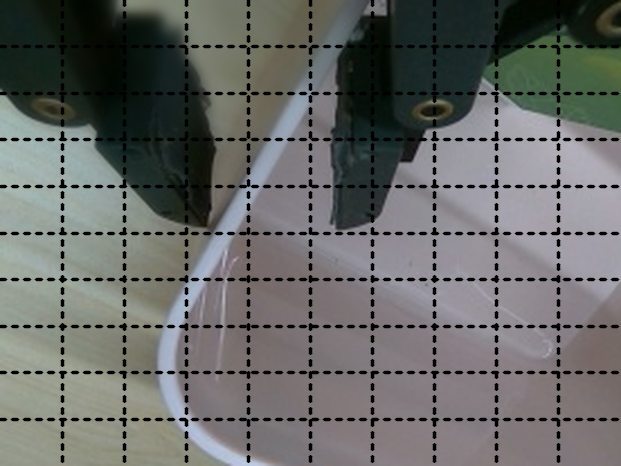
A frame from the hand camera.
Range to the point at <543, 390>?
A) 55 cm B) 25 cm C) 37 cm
B)
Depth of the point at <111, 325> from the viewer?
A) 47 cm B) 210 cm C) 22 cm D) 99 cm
C)
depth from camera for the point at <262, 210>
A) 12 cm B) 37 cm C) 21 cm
C)
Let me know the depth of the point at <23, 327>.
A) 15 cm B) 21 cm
B)
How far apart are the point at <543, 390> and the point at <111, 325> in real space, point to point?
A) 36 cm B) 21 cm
B)
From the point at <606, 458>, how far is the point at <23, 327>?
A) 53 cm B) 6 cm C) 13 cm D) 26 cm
D)
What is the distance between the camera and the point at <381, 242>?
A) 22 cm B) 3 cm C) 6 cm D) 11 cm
A)
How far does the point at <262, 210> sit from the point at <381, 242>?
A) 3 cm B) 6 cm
B)
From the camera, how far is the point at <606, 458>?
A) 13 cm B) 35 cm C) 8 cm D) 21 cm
D)
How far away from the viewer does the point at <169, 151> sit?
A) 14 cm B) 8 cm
B)
